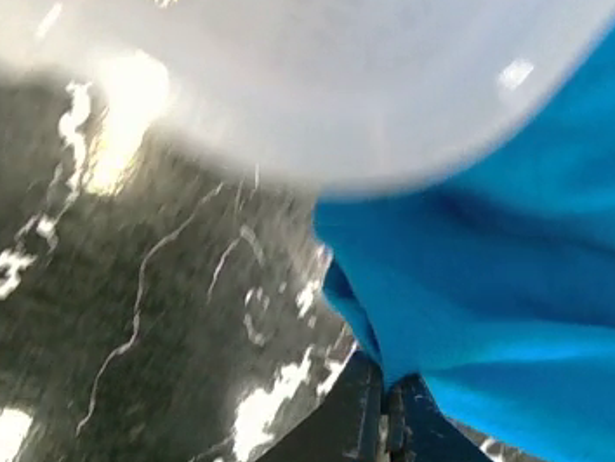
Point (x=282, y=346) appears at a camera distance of 25.3cm.
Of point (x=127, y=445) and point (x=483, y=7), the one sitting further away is point (x=127, y=445).
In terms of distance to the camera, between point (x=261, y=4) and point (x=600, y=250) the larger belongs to point (x=600, y=250).
